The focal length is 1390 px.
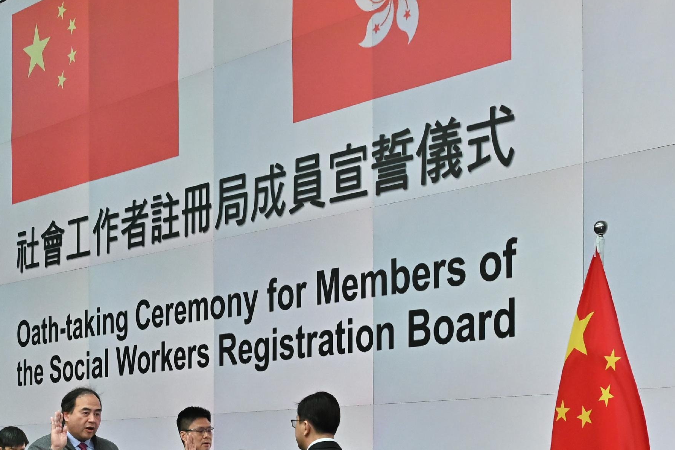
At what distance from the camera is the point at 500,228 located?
606 cm

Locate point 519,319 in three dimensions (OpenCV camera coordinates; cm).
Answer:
(77, 40, 592)

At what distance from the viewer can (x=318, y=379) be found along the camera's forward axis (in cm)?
680

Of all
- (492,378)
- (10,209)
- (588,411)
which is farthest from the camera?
(10,209)

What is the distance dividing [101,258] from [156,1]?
5.11 ft

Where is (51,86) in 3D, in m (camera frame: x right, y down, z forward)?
(-1.84, -0.89, 8.90)

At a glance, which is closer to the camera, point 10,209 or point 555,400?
point 555,400

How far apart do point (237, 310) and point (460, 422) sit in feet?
5.49

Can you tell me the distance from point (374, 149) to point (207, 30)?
1.55 m

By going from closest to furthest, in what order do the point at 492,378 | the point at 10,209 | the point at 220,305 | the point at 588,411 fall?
1. the point at 588,411
2. the point at 492,378
3. the point at 220,305
4. the point at 10,209

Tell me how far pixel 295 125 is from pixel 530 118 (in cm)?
150

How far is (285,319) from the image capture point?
703 centimetres

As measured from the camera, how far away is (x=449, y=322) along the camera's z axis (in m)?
6.21

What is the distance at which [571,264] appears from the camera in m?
5.78

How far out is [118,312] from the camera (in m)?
8.15

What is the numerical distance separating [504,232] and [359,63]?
4.19 feet

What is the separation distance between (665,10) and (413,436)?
2132mm

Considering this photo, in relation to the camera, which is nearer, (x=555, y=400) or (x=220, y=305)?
(x=555, y=400)

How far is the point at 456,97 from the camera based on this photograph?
6342 millimetres

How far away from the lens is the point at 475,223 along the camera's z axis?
6164mm

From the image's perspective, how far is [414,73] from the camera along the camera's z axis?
6.53 metres

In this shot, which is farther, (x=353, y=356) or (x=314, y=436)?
(x=353, y=356)

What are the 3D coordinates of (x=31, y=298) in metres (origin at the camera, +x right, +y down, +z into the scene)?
(-1.99, 0.47, 8.92)
